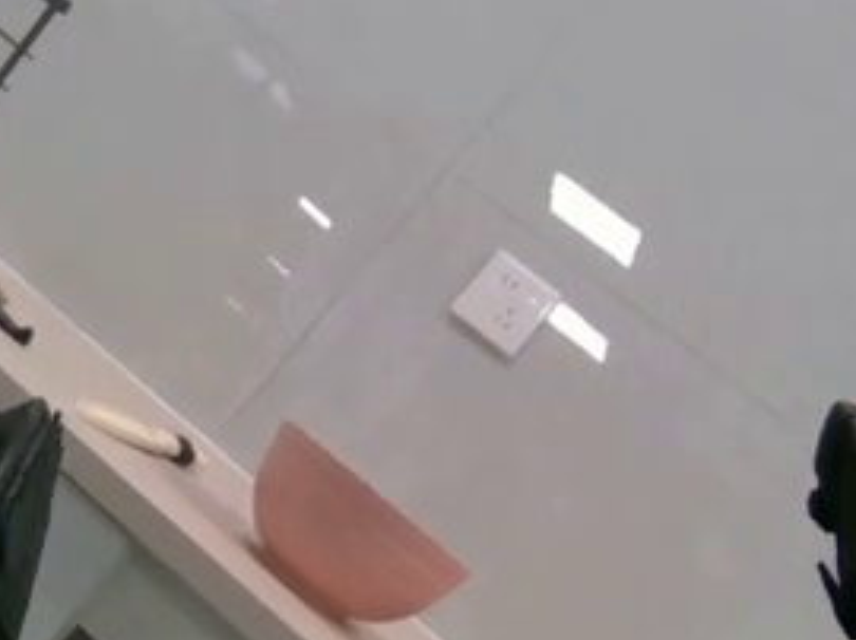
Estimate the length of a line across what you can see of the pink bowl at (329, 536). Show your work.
True size ~ 12.2 cm
Endpoints: (258, 476), (418, 611)
Size in pixels = sqrt((418 - 258)**2 + (611 - 476)**2) = 209 px
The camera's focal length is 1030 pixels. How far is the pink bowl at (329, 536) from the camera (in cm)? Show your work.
Distance from the camera = focal length * true size / size in pixels = 1030 * 12.2 / 209 = 60.1 cm
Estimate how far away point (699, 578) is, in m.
0.981
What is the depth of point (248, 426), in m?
1.094
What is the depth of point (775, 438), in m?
0.983
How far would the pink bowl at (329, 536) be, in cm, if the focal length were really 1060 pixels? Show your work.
Distance from the camera = focal length * true size / size in pixels = 1060 * 12.2 / 209 = 61.9 cm
